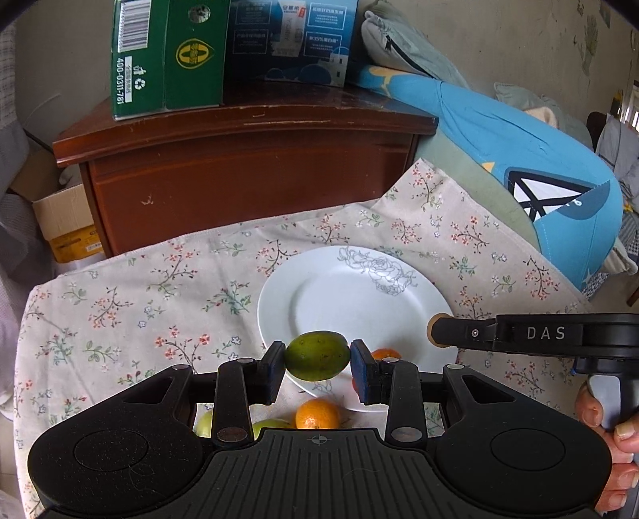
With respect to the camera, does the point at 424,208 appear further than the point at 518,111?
Yes

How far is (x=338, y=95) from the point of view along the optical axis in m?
0.38

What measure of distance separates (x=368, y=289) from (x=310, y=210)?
153 mm

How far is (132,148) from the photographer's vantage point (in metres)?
0.23

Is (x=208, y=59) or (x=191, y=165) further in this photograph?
(x=191, y=165)

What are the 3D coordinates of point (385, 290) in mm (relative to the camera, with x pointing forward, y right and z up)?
(330, 72, -17)

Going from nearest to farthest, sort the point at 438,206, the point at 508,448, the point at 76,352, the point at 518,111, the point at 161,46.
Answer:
the point at 508,448, the point at 161,46, the point at 76,352, the point at 518,111, the point at 438,206

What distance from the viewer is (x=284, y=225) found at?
0.39 m

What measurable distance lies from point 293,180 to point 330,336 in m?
0.27

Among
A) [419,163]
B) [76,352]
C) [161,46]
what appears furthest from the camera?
[419,163]

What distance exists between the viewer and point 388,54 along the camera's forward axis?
0.39 m

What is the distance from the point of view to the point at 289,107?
10.93 inches

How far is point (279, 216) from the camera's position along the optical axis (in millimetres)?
390

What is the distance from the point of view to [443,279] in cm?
36.4

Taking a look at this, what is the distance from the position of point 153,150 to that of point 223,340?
0.20 m

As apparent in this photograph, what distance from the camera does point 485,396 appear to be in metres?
0.08

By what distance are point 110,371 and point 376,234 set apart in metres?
0.36

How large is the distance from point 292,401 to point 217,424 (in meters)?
0.18

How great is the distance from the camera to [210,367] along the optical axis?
237 mm

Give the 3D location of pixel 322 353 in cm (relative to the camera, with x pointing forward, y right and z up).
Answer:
(14.0, 0.1, -3.7)

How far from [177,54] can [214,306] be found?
25.0 centimetres

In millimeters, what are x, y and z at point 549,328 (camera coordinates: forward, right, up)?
(106, 105, -24)

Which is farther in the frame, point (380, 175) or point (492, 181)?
point (380, 175)
